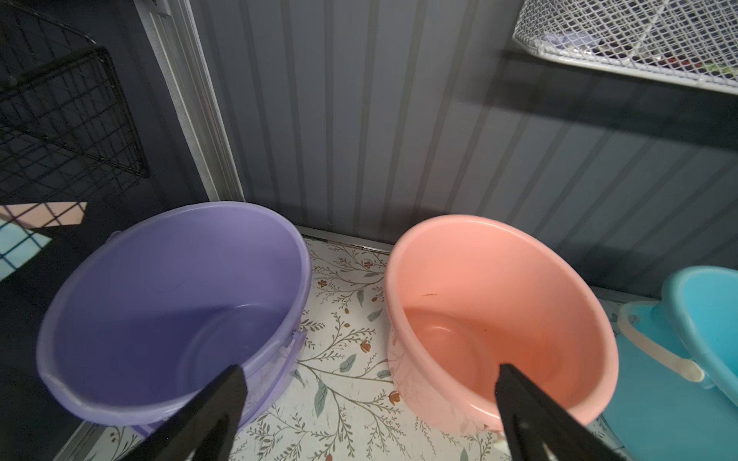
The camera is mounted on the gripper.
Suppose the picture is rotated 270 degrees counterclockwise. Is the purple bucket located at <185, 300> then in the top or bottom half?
Top
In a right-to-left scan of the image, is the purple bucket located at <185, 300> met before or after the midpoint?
After
